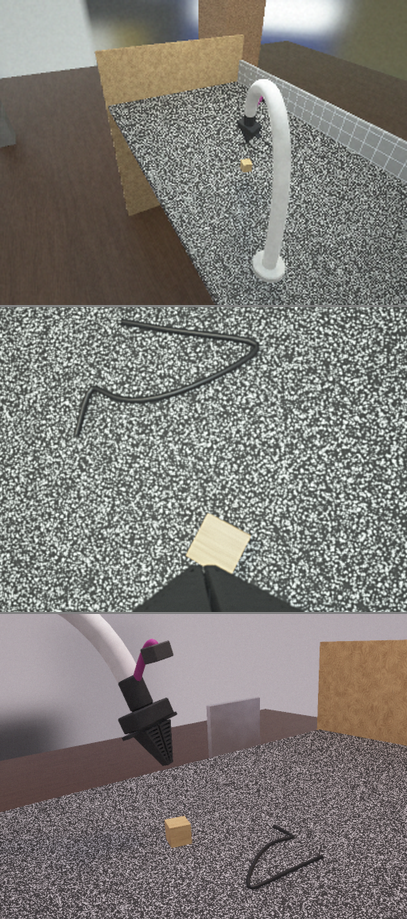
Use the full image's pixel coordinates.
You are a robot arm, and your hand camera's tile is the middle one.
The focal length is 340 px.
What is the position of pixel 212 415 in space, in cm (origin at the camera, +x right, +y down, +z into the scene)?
(0.9, -4.1, 32.4)

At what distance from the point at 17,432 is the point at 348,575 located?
1.118 ft

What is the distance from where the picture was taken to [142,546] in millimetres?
309

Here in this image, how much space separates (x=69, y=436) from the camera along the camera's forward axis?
1.111 feet

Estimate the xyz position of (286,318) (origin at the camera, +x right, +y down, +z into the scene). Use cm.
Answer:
(7.9, -13.4, 33.3)

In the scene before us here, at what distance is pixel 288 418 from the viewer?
31.5 cm

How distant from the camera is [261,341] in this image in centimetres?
33.2

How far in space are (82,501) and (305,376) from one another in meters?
0.240

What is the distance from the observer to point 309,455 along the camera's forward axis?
30.6cm

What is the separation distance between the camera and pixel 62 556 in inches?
12.45

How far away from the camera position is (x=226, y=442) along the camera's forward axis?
31.7 centimetres

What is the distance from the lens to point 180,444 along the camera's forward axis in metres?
0.323

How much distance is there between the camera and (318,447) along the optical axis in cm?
30.6

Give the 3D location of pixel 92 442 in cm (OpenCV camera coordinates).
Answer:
(-11.0, -1.6, 33.4)
